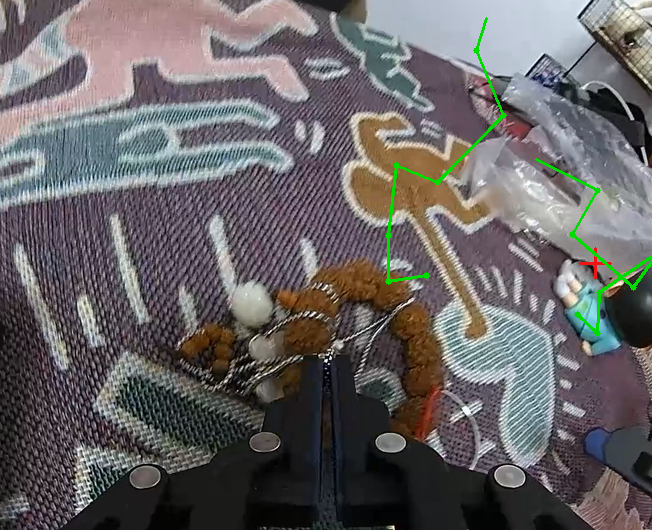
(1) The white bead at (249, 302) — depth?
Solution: Approximately 0.153m
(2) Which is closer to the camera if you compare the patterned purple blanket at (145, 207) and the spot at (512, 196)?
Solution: The patterned purple blanket at (145, 207)
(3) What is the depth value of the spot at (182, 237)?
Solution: Approximately 0.170m
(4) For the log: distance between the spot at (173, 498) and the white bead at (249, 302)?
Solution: Approximately 0.095m
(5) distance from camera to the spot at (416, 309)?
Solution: Approximately 0.185m
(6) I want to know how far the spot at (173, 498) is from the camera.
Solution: Approximately 0.063m
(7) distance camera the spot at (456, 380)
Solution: Approximately 0.194m
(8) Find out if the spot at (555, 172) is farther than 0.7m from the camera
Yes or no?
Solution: No
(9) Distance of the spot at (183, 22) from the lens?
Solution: Approximately 0.238m
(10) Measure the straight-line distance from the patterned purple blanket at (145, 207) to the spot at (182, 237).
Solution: Approximately 0.025m
